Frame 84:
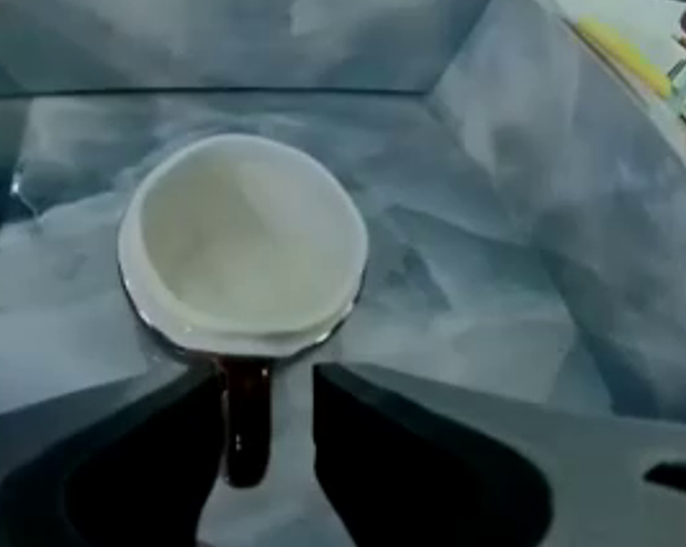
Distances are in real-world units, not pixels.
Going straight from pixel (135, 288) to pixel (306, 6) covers 20.8 cm.
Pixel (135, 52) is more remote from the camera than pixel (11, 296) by 4.7 cm.
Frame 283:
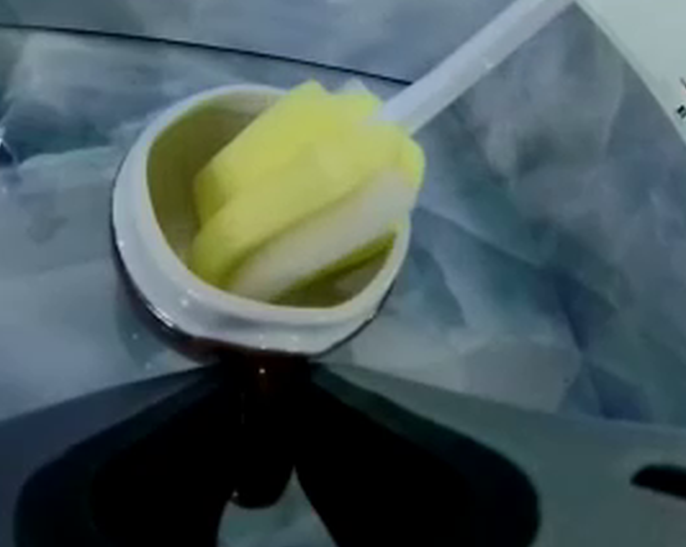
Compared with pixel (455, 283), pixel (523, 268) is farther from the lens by 3.7 cm.
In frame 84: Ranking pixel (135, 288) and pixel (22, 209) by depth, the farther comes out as pixel (22, 209).
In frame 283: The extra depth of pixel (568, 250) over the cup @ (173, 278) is 17.6 cm.
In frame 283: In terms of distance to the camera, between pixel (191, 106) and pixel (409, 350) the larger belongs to pixel (409, 350).
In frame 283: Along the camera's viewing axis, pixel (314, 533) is 14.5 cm out.
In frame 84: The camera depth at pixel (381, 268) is 23.7 cm.
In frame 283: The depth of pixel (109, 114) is 16.5 cm.
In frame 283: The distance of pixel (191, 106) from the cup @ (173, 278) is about 6.8 cm.
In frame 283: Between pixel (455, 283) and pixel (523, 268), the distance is 7.0 cm.
